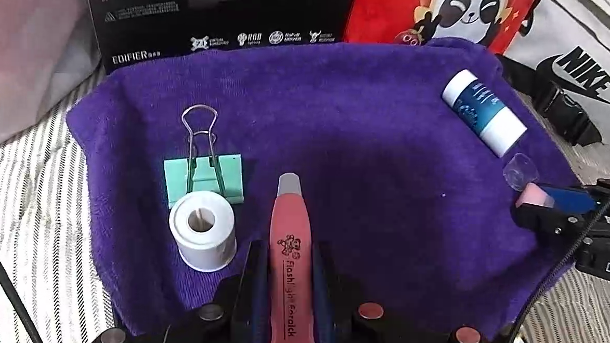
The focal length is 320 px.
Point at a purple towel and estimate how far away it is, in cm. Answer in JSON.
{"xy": [410, 198], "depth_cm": 19.1}
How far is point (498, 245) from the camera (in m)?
0.179
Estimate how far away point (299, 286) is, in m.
0.110
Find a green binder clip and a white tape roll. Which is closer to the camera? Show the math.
Green binder clip: at (213, 172), depth ~ 16.3 cm
White tape roll: at (202, 222), depth ~ 14.0 cm
Compare the depths: 14.0 < 16.3
Answer: white tape roll
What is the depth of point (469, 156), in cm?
22.3
